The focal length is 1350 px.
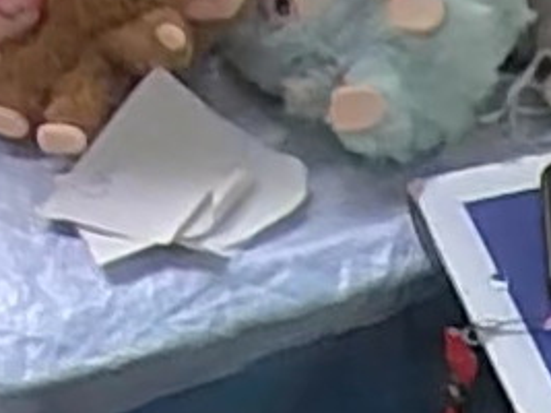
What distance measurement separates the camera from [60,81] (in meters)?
0.638

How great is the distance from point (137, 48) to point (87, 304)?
122 mm

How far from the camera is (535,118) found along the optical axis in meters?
0.670

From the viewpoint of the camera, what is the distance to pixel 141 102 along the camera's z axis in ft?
2.025

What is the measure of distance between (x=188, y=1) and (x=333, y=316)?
0.568ft

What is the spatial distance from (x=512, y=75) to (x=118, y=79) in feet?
0.621

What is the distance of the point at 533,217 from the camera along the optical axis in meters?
0.580

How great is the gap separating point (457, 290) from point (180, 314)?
0.386ft

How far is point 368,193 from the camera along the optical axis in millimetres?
632

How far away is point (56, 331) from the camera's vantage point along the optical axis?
1.874 ft

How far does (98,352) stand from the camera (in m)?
0.566

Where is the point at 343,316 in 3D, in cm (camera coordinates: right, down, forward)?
(3.0, 4.8, 58.6)

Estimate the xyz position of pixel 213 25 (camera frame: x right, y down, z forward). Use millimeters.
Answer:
(-29, -87, 660)

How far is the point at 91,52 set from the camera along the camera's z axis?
63.4cm

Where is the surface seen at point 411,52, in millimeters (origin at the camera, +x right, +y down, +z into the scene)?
(62, -70, 610)

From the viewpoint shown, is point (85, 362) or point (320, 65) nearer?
point (85, 362)

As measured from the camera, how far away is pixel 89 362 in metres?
0.562

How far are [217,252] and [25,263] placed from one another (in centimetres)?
8.2

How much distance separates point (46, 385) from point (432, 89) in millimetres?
213
